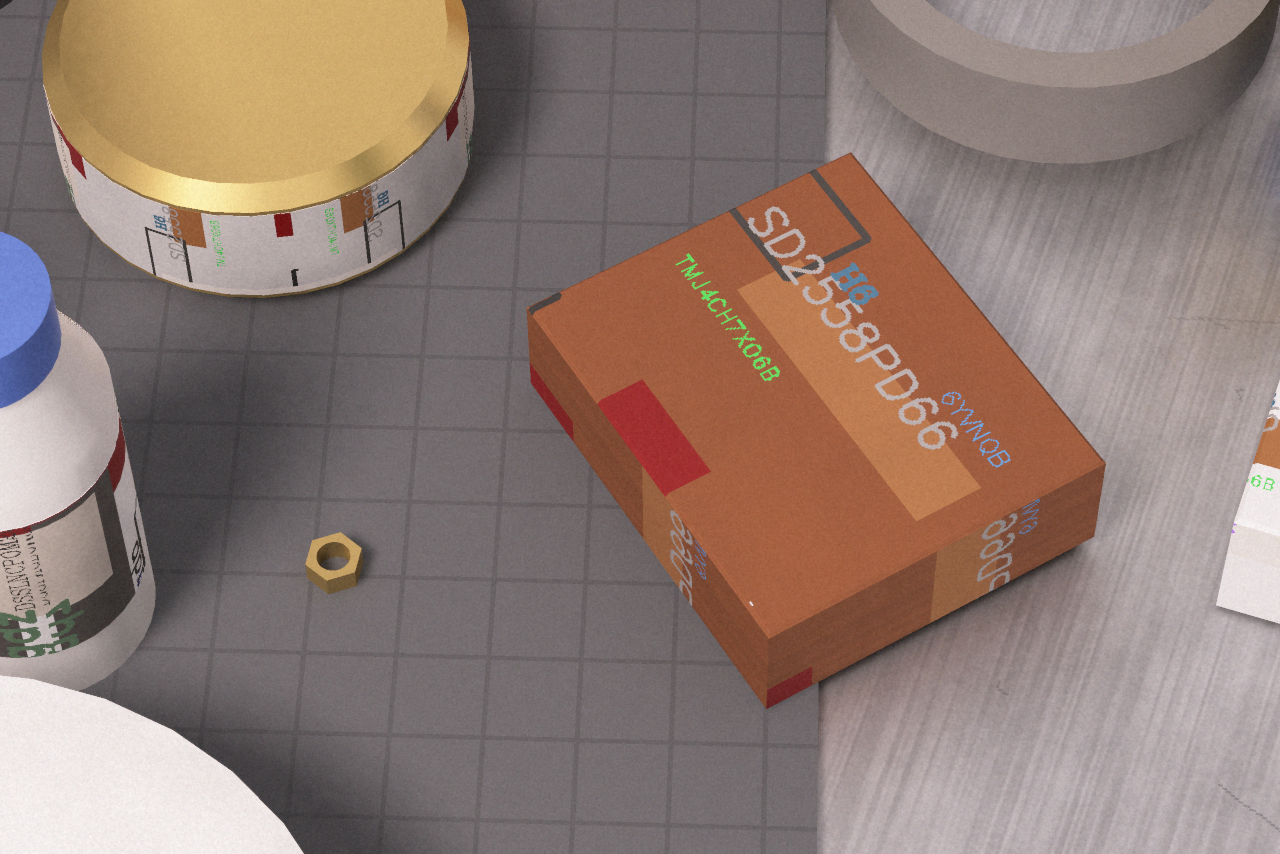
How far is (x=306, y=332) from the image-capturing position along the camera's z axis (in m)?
0.74

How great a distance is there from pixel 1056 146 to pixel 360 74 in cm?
14.4

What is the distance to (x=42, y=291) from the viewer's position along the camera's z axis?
630 millimetres

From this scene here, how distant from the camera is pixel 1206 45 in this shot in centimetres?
75.6

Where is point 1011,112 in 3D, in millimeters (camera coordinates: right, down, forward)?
(75, -64, 759)

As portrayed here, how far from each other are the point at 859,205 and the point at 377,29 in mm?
102

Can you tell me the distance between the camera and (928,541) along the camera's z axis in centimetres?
68.2

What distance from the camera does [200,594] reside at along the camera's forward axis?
70.8 centimetres

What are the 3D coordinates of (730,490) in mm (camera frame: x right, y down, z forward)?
(17, 12, 689)

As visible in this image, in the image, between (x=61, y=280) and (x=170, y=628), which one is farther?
(x=61, y=280)

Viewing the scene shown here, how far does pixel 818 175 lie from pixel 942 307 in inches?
1.56

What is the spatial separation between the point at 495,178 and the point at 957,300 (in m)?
0.11

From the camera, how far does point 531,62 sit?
784 millimetres

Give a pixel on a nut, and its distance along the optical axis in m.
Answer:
(330, 550), 0.711 m

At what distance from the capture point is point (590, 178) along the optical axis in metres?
0.77

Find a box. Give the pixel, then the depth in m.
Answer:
[812, 426], 0.697 m

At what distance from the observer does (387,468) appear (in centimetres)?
72.4

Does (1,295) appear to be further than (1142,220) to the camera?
No

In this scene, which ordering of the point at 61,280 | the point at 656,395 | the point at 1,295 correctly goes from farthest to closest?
the point at 61,280 → the point at 656,395 → the point at 1,295
